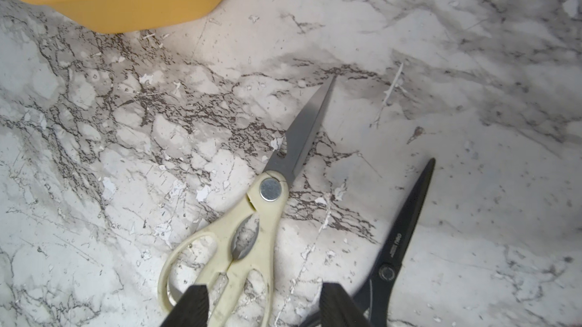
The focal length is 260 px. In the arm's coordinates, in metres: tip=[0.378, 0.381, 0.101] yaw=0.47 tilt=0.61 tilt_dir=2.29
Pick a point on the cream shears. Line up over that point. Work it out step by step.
Cream shears: at (245, 229)
Spot straight below the gripper: (276, 252)
Gap right in the image: about -0.022 m
Gap up in the image: about 0.014 m
Image right, in the arm's axes = (cos(yaw), sin(yaw)) = (cos(0.47), sin(0.47)) = (0.892, 0.453)
Image up, in the arm's axes = (-sin(yaw), cos(yaw)) = (-0.453, 0.892)
Move = gap right * image right + gap up * image up = -0.022 * (0.892, 0.453) + 0.014 * (-0.453, 0.892) = (-0.026, 0.003) m
New position = tip + move = (0.378, 0.381) + (-0.026, 0.003) = (0.352, 0.384) m
Distance to move = sqrt((-0.026)^2 + 0.003^2) = 0.026 m
Lined up already (within 0.02 m)? 0.026 >= 0.02, so no
